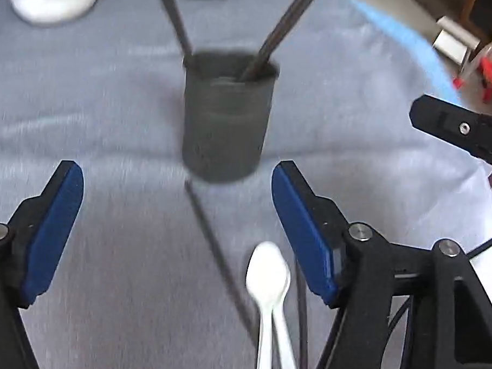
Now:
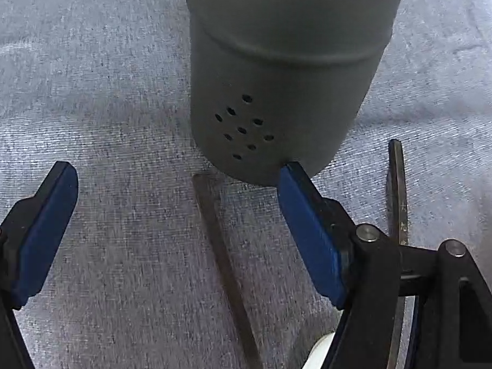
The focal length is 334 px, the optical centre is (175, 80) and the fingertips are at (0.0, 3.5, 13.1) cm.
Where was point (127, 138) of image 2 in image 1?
[148, 167]
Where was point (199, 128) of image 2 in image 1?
[187, 158]
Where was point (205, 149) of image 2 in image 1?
[192, 169]
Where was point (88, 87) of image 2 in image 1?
[123, 141]
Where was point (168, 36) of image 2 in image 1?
[166, 114]
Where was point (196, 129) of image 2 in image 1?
[186, 159]
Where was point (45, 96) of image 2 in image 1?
[99, 145]
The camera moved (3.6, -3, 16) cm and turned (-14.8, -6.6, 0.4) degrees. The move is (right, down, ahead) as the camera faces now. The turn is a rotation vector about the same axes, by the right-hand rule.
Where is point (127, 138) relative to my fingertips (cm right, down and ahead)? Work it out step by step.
Match in image 1: (148, 167)
Lens distortion: small
Without the rotation = (148, 167) rotated by (14.8, 6.6, -0.4) degrees = (187, 79)
Shift in x = 187 - 127 = 60 px
Pixels from centre = 187 - 175 = 12 px
Depth = (focal length * move right - pixels from centre * move ahead) / shift = (334 * 3.6 - 12 * 16) / 60 = (1202.4 - 192) / 60 = 1010.4 / 60 = 16.8 cm
Right of the camera = (x - centre x) * depth / focal length = (127 - 175) * 16.8 / 334 = -2.4 cm
Down from the camera = (y - centre y) * depth / focal length = (138 - 80) * 16.8 / 334 = 2.9 cm
Offset = (right, down, depth) - fingertips = (-2.4, 2.9, 16.8) - (0.0, 3.5, 13.1) = (-2.4, -0.6, 3.7) cm
Between the fingers? no
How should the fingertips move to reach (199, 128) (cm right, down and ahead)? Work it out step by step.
Match in image 1: (187, 158)
Lens distortion: small
Without the rotation = (187, 158) rotated by (14.8, 6.6, -0.4) degrees = (225, 70)
Shift in y = 70 - 128 = -58 px
Pixels from centre = 70 - 80 = -10 px
Depth = (focal length * move down - pixels from centre * move ahead) / shift = (334 * (-3) - (-10) * 16) / (-58) = (-1002 - (-160)) / (-58) = -842 / (-58) = 14.5 cm
Right of the camera = (x - centre x) * depth / focal length = (199 - 175) * 14.5 / 334 = 1.0 cm
Down from the camera = (y - centre y) * depth / focal length = (128 - 80) * 14.5 / 334 = 2.1 cm
Offset = (right, down, depth) - fingertips = (1.0, 2.1, 14.5) - (0.0, 3.5, 13.1) = (1.0, -1.4, 1.4) cm
Between the fingers? no
